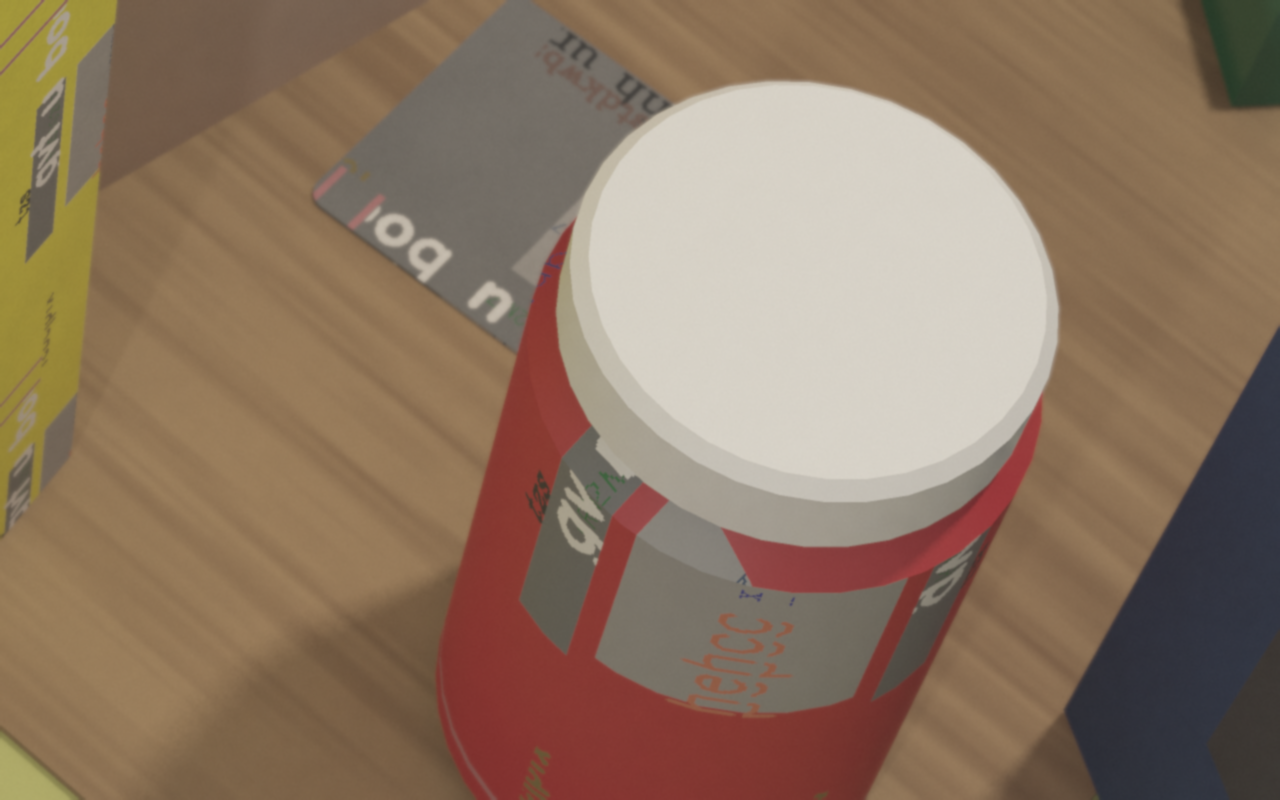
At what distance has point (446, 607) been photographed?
1.997 feet

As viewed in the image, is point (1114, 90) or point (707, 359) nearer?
point (707, 359)

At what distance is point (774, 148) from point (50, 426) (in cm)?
13.2

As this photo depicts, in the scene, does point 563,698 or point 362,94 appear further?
point 362,94

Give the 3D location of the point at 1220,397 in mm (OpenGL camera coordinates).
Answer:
(91, 0, -651)

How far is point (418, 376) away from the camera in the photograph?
0.628 metres

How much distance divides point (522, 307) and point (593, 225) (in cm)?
13.3

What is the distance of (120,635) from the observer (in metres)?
0.597

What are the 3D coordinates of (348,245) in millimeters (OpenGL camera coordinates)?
(-45, 24, -638)

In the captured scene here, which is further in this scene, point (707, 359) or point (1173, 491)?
point (1173, 491)

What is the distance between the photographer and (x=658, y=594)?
1.686 feet

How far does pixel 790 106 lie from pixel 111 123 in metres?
0.142

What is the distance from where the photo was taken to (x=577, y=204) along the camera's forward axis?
2.128 ft

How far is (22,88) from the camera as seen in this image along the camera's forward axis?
50.1 centimetres

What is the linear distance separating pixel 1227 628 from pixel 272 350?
0.513 feet

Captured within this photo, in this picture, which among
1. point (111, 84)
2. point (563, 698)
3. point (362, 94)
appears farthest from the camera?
point (362, 94)

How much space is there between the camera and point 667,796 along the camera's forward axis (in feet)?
1.822

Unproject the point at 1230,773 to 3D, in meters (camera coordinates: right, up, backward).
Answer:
(0.080, -0.051, -0.564)

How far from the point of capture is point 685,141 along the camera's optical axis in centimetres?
51.3

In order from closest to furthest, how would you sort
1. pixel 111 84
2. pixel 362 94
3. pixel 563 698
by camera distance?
1. pixel 563 698
2. pixel 111 84
3. pixel 362 94

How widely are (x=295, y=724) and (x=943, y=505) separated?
0.428 ft

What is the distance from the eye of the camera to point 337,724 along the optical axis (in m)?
0.596
